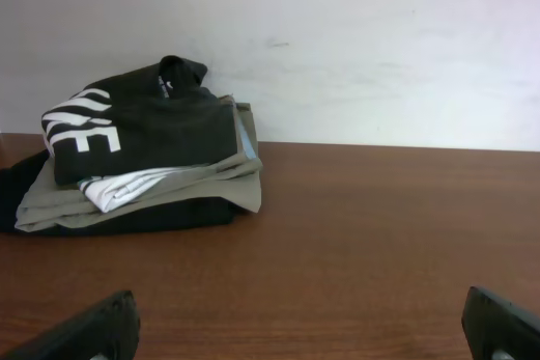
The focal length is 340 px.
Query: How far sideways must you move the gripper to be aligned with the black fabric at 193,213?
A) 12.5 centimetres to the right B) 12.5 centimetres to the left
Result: B
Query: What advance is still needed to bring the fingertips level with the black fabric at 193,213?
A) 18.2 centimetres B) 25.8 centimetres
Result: B
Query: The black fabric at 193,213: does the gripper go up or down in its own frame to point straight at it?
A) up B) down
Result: B
